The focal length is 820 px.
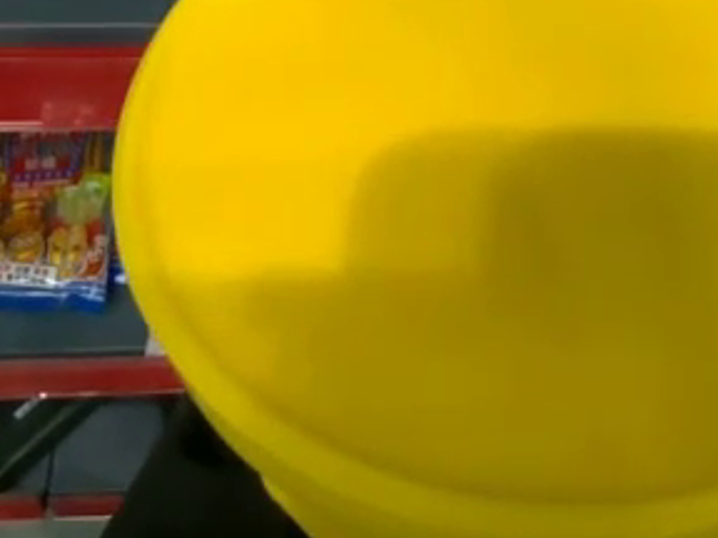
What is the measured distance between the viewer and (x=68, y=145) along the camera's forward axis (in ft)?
2.629

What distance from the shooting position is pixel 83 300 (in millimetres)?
751

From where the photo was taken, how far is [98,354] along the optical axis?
751 mm

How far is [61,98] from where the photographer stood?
39.0 centimetres

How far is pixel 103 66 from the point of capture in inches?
14.94

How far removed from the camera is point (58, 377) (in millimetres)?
769

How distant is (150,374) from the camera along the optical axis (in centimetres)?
76.3

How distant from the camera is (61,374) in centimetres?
76.6

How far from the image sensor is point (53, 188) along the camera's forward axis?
0.785 meters

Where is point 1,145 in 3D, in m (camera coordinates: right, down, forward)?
(-0.336, -0.116, 0.805)

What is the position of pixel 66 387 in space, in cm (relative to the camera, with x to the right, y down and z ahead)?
(-26.6, 10.9, 77.9)
